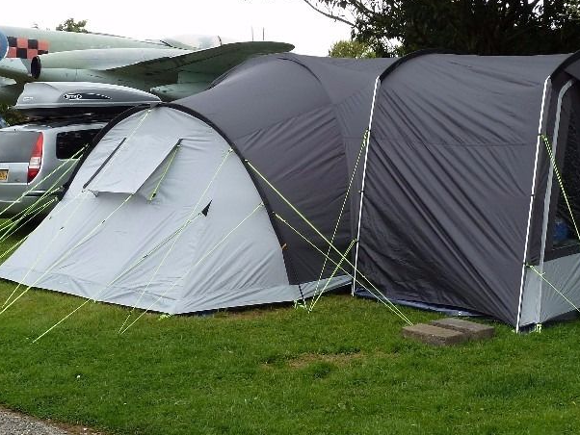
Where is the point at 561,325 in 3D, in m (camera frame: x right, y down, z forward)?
(1.98, 0.79, 6.37)

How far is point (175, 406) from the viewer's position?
16.1ft

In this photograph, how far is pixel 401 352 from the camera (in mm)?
5889

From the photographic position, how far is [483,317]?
659 centimetres

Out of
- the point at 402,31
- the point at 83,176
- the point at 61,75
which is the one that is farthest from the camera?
the point at 61,75

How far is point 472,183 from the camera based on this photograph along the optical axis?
682 centimetres

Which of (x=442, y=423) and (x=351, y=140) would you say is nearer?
(x=442, y=423)

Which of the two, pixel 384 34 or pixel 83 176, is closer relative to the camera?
pixel 83 176

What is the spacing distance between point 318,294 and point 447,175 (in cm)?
146

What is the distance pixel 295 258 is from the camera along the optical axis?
725cm

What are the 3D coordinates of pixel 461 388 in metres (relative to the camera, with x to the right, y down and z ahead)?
(0.99, 0.98, 5.07)

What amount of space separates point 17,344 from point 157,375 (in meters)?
1.32

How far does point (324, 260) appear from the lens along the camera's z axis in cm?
746

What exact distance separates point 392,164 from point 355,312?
1300mm

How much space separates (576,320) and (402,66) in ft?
8.85

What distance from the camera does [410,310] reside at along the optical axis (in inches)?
277

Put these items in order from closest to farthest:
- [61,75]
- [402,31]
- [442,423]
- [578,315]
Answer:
1. [442,423]
2. [578,315]
3. [402,31]
4. [61,75]

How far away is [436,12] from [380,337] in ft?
24.2

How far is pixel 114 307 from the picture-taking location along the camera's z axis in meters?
7.25

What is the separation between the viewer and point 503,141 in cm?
675

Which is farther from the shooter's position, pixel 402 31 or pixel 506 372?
pixel 402 31

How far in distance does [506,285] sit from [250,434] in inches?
106

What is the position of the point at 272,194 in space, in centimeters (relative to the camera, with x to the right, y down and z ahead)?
(-14, -19, 721)
